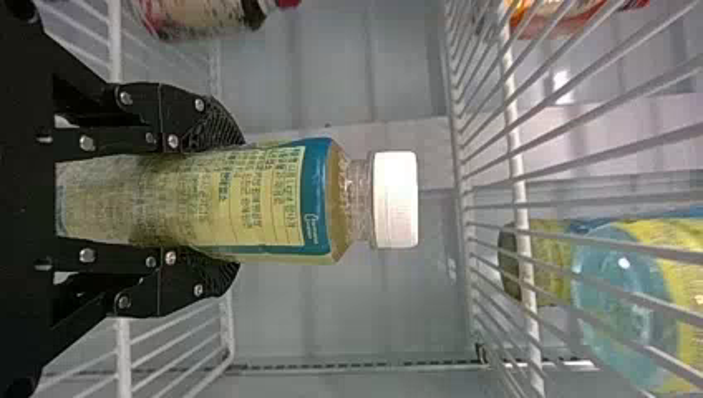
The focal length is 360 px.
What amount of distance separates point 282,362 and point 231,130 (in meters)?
0.319

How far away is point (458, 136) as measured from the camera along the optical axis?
0.403 m

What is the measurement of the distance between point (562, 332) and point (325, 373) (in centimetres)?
26.8

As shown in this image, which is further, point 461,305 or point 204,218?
point 461,305

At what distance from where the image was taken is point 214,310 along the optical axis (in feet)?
1.397

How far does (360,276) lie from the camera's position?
42.4cm

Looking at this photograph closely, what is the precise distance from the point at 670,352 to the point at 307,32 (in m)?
0.452

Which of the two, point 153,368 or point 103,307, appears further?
point 153,368

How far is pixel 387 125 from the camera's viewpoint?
0.420 metres

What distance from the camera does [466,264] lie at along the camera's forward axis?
0.396 meters

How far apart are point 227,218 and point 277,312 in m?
0.321

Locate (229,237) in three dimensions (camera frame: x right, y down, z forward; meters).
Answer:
(-0.050, 0.016, 0.142)

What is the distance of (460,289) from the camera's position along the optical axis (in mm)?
412

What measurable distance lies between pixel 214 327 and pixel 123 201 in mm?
322

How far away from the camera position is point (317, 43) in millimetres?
449

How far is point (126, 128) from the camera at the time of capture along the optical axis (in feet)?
0.374

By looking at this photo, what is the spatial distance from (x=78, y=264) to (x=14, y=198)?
0.025m

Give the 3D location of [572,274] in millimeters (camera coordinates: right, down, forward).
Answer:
(100, 36, 166)

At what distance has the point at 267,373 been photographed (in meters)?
0.387

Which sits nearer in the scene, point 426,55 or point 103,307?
point 103,307

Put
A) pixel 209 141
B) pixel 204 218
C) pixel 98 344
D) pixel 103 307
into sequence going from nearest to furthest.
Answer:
pixel 103 307
pixel 204 218
pixel 209 141
pixel 98 344

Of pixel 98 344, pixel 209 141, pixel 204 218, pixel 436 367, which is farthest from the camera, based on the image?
pixel 98 344

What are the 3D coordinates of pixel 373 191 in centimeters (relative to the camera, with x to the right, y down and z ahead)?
(0.6, -0.2, 13.8)
